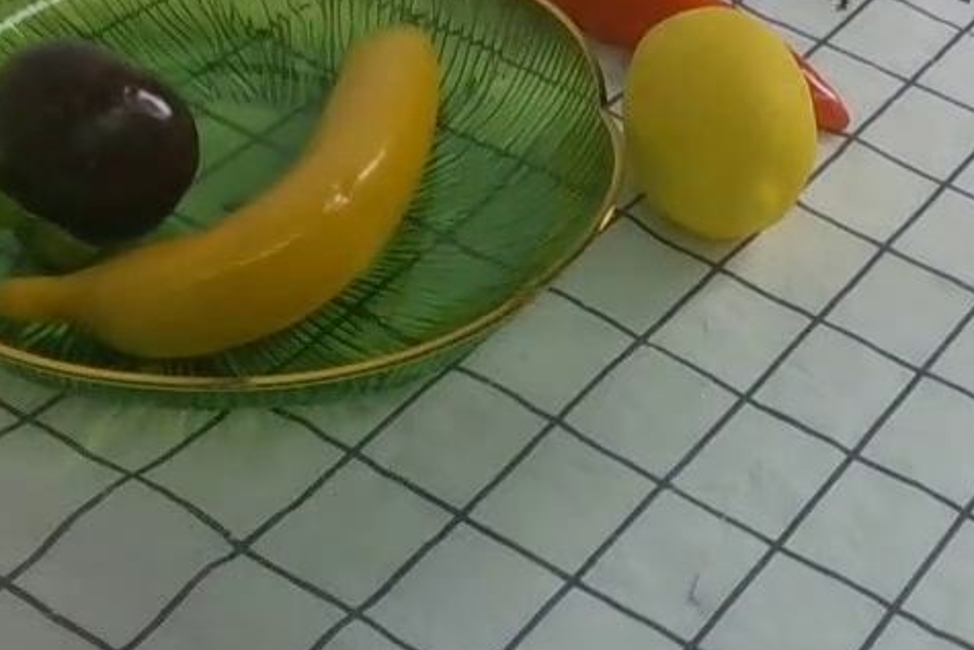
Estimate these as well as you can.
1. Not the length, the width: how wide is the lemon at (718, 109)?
The breadth of the lemon at (718, 109) is about 0.059 metres.
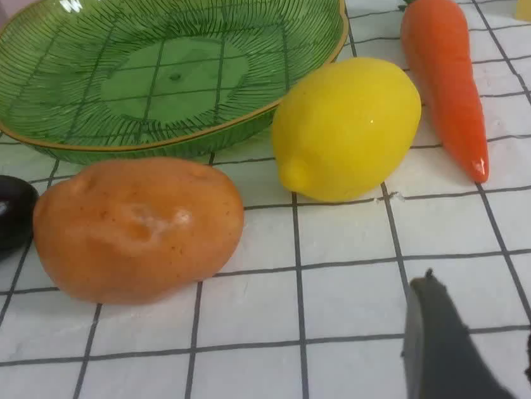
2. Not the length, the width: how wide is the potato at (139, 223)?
The breadth of the potato at (139, 223) is about 0.063 metres.
